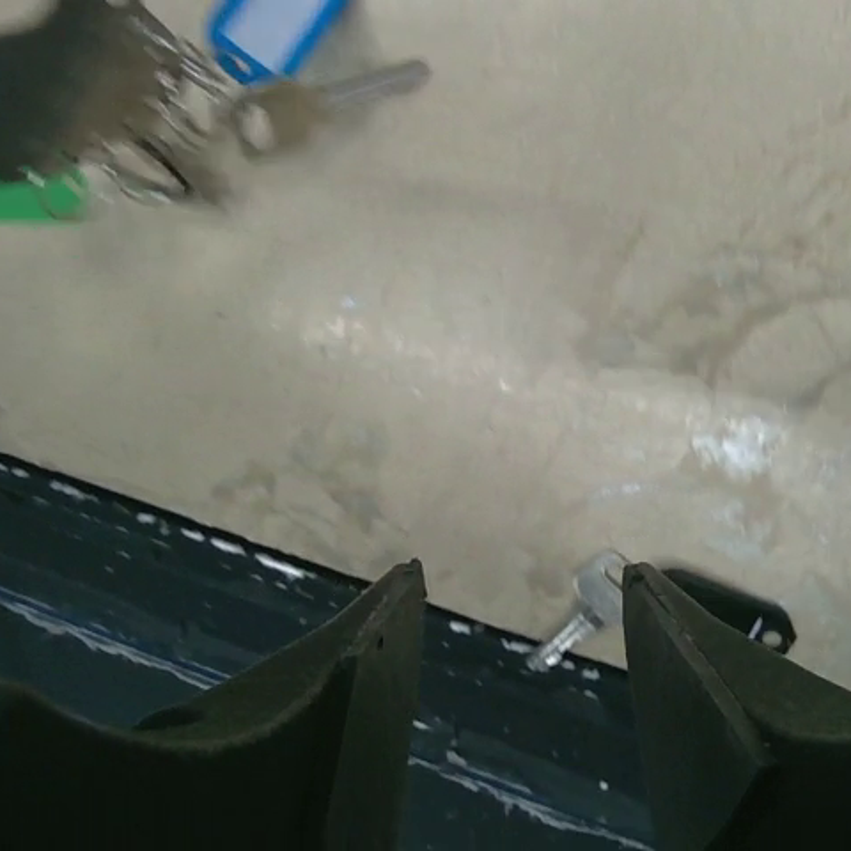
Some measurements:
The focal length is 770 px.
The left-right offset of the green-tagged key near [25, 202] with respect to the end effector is 15.9 cm left.
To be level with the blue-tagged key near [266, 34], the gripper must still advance 12.7 cm.
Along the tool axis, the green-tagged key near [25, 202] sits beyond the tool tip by 13.8 cm.
